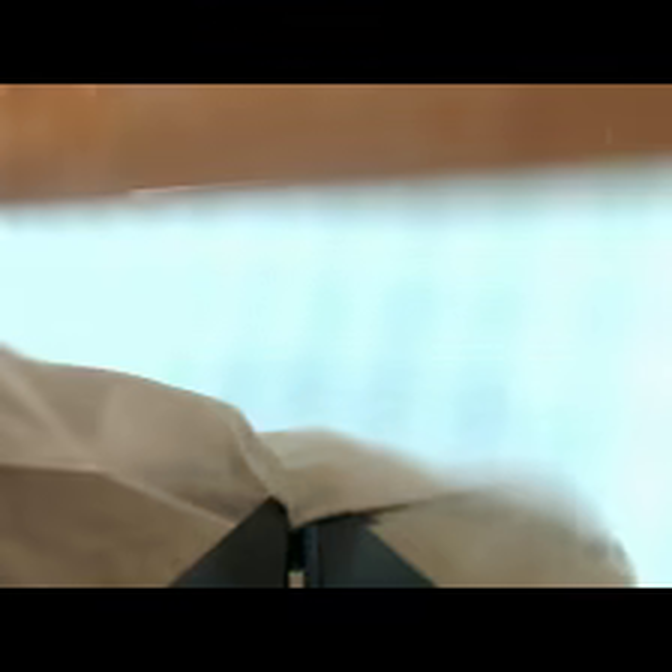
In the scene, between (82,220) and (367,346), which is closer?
(367,346)

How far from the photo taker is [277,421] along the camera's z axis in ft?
2.094

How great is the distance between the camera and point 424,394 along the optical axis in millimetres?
582

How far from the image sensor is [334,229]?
67.2 cm

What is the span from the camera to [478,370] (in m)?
0.566

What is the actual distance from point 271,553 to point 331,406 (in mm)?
472

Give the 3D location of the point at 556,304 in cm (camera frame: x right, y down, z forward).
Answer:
(21.1, -5.5, 54.8)

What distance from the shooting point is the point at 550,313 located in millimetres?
549

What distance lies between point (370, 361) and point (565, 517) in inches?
8.05

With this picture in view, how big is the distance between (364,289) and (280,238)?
117 millimetres

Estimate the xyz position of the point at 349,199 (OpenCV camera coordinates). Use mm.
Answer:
(57, -172, 678)

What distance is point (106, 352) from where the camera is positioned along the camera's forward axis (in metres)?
0.757

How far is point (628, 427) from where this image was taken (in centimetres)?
50.5

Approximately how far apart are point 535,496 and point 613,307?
15.7cm

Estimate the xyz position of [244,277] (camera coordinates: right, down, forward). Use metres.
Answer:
(-0.048, -0.098, 0.703)

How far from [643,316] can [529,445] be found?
0.127 m

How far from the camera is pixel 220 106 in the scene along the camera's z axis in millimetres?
757

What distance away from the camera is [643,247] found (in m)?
0.535

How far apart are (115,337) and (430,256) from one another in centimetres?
35.5

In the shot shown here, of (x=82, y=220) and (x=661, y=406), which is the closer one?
(x=661, y=406)

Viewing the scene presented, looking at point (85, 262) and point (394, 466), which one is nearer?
point (394, 466)
